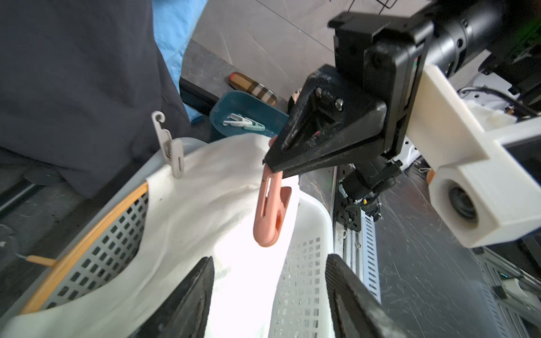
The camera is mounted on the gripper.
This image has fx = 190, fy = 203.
Q1. Is a small rightward camera yaw a good way to centre the clipped clothespin at (172, 146)?
A1. no

Q2. Which direction, right or left, do you sweep the clipped clothespin at (172, 146) to get it farther from the gripper, as the camera sees it?
A2. left

